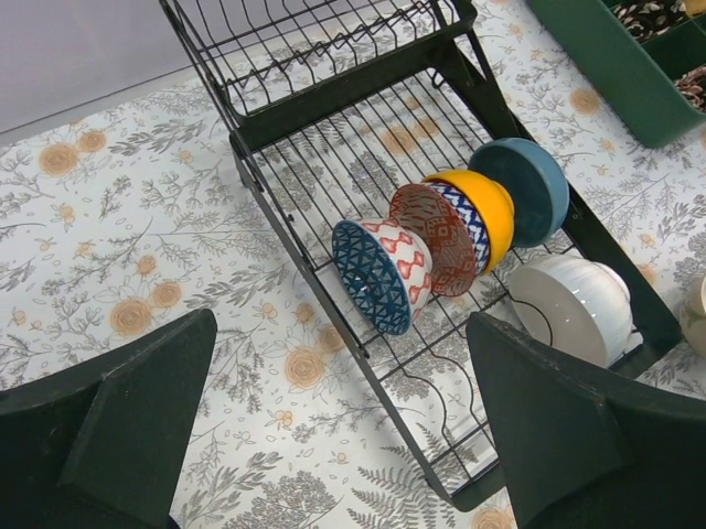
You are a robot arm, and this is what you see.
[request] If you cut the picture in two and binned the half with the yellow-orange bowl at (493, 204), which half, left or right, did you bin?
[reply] right
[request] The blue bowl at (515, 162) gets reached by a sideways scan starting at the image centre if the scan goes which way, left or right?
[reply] right
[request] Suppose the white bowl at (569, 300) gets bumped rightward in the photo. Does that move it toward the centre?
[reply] no
